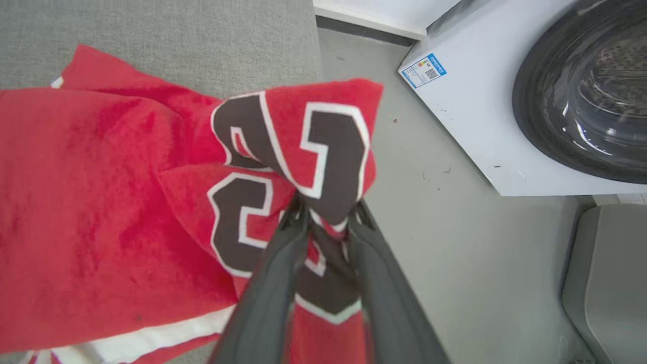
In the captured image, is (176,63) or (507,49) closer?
(176,63)

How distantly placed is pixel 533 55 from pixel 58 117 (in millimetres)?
762

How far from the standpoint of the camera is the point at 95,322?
117mm

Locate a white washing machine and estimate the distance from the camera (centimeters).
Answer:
(480, 126), 77.3 centimeters

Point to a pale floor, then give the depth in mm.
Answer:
[454, 253], 778 mm

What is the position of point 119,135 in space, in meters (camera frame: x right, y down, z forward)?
(-0.108, -0.024, 0.130)

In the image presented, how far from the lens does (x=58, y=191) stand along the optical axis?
0.12 metres

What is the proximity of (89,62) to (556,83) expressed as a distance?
733 mm

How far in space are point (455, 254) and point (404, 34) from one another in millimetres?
685

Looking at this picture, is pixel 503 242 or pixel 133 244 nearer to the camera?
pixel 133 244

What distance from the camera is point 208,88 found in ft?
0.56

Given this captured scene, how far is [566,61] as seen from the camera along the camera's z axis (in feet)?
1.51

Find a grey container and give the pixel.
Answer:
(606, 273)

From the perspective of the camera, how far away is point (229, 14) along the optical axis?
183 mm

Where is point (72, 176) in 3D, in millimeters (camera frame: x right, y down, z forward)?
(-125, -1, 119)

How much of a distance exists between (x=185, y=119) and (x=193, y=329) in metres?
0.13

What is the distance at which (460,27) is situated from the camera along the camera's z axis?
1.897ft

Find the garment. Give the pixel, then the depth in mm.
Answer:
(91, 201), 123 mm

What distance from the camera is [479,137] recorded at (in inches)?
31.93

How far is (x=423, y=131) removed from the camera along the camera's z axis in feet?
2.75

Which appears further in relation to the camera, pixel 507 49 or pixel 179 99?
pixel 507 49
